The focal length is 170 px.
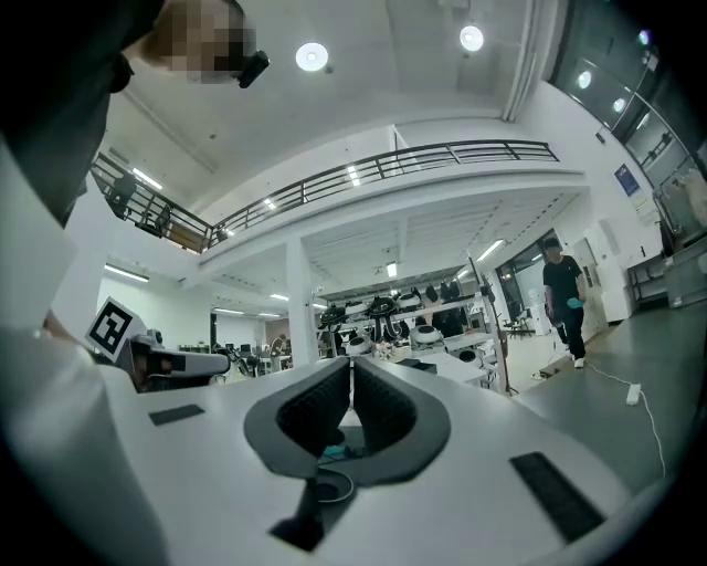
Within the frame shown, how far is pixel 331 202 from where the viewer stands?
2.005 meters

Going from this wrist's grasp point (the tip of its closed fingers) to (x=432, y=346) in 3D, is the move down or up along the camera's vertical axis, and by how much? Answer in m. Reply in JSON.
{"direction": "down", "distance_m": 0.631}

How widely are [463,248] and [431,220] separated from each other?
191.6 centimetres

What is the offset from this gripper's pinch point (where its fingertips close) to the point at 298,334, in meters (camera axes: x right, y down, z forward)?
(-0.596, 0.564, 1.654)

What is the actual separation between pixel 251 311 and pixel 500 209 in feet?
25.050

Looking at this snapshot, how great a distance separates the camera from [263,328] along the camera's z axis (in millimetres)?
6034

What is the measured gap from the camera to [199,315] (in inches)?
130.37

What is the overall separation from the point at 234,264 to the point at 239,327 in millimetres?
4728

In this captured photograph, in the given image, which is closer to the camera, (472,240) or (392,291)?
(392,291)

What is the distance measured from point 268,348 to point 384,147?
7638mm

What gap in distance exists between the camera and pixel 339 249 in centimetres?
310.4

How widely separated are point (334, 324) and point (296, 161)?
151.16 inches

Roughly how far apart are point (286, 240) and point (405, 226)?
1732 millimetres

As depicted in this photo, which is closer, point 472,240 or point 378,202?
point 378,202

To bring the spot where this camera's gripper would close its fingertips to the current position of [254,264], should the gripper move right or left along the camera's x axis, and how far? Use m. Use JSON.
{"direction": "left", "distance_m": 1.726}

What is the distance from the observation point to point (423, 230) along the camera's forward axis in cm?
283.2

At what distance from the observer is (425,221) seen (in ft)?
8.447

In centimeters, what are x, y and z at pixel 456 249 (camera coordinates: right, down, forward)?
(261.4, -75.1, 377.8)

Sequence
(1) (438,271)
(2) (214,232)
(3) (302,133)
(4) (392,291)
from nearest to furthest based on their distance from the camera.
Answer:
(1) (438,271) → (4) (392,291) → (3) (302,133) → (2) (214,232)

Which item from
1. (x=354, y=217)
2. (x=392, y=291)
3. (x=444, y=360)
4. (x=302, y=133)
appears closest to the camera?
(x=444, y=360)

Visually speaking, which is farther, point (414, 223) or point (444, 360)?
point (414, 223)

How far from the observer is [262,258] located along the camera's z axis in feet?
8.221

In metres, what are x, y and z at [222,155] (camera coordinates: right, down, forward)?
(-3.236, -3.074, 2.925)

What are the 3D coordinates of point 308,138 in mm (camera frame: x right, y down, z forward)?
(-931, -2959, 2845)

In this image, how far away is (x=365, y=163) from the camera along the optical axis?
2424 mm

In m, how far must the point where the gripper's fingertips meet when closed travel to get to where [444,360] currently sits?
1.229

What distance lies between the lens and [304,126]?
260.1 cm
